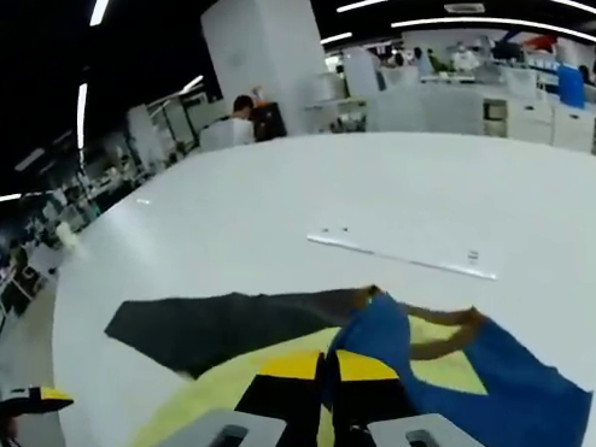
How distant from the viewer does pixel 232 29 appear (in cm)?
235.8

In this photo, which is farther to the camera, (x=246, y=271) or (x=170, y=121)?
(x=170, y=121)

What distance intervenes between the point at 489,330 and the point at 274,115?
8.945ft

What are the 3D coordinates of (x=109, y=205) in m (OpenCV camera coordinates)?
(-3.601, -0.369, 3.894)

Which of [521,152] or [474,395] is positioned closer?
[474,395]

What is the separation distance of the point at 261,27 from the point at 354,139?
2376 mm

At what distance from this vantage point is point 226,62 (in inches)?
105.66

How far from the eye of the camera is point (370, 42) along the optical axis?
424.3cm

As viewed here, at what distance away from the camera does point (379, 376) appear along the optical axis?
0.08m

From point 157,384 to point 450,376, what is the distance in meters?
0.34

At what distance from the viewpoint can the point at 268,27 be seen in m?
2.21

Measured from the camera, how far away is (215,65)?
2.81 m

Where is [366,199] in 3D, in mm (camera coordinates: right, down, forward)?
(129, -46, 472)

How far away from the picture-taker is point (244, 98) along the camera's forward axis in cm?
215.1

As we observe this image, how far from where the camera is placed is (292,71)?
8.327 feet

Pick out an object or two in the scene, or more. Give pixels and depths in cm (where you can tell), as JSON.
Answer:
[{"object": "thin metal strip", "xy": [404, 259], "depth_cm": 31.6}, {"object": "blue fabric", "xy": [515, 400]}, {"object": "shirt", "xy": [225, 406]}]

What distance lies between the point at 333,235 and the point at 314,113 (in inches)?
100.70

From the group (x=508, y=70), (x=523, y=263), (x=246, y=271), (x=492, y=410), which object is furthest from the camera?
(x=508, y=70)
